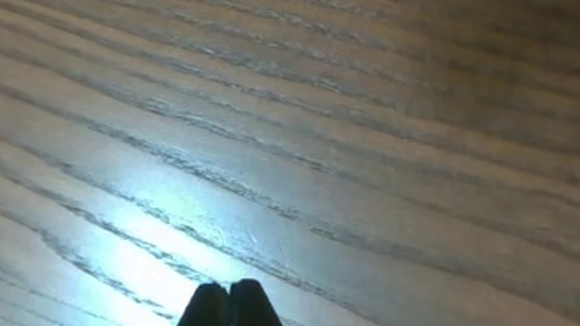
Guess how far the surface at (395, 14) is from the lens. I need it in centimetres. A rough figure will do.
roughly 14 cm
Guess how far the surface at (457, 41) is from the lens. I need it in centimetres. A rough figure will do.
roughly 14 cm
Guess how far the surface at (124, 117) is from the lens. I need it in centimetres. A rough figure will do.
roughly 17 cm
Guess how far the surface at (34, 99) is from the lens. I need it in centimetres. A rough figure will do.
roughly 17 cm
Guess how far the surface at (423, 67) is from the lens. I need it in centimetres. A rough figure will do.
roughly 15 cm
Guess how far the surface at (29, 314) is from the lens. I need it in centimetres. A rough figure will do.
roughly 19 cm
